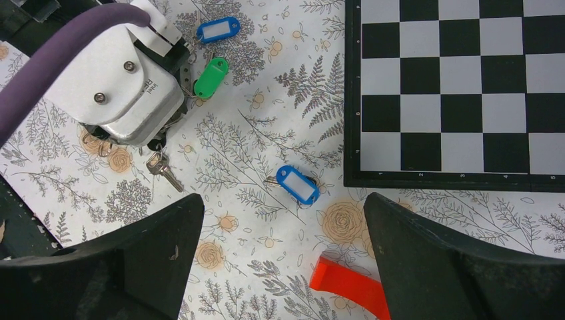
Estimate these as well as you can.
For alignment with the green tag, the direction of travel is left.
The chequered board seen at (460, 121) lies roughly 200 mm from the fingertips.
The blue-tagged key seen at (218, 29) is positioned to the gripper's left.
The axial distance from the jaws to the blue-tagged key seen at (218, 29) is 231 mm.
